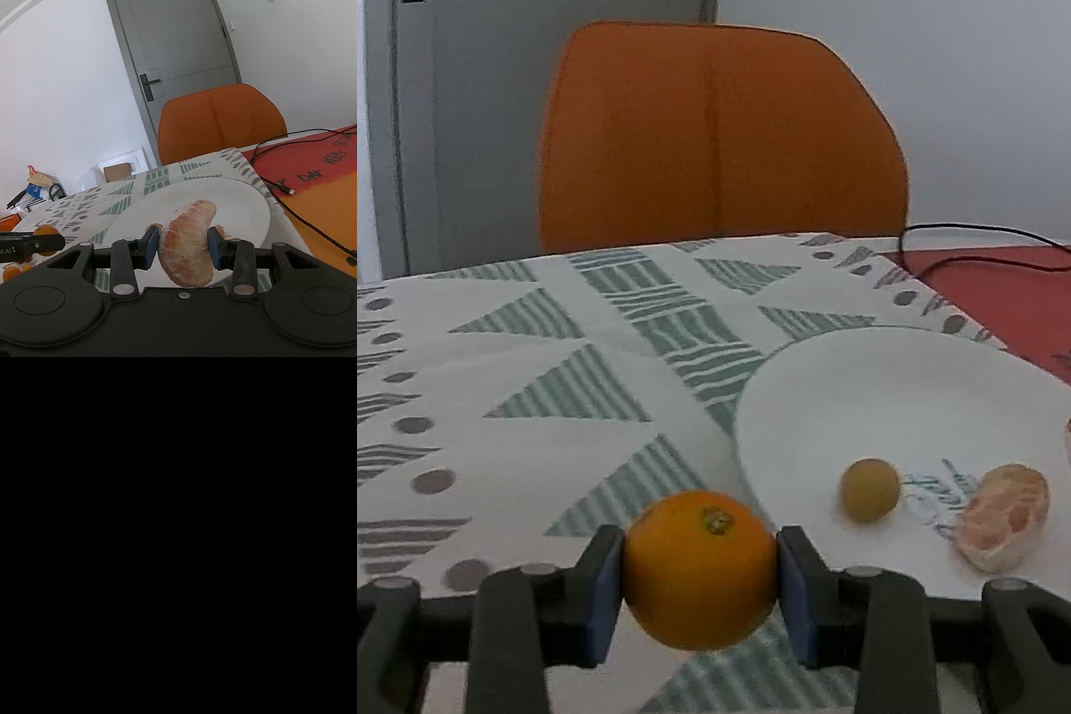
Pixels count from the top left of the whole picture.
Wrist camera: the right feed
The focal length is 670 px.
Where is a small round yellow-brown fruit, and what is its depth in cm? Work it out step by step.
Location: (870, 492)
Endpoints: (870, 458), (870, 525)
Apparent size = 525 - 458 = 67 px
Real size ~ 2.8 cm
Distance from the camera = focal length * real size / apparent size = 670 * 2.8 / 67 = 28.0 cm
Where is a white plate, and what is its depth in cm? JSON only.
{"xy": [890, 397], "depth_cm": 33.1}
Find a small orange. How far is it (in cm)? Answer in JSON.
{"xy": [700, 570], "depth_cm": 12.7}
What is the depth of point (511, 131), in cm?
150.1
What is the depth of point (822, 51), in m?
0.776
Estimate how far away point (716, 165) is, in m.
0.761
